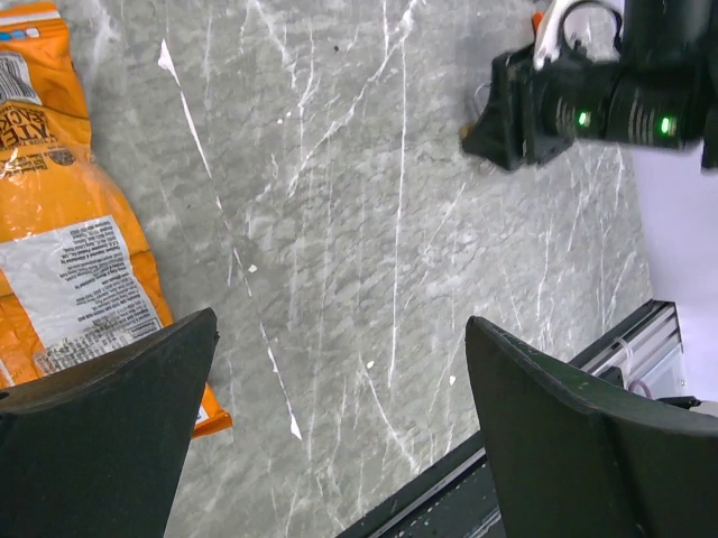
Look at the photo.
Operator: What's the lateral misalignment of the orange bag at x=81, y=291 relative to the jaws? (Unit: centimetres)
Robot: left: 15.9
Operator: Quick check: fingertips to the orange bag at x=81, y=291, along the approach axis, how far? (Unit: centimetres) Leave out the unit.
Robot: 7.2
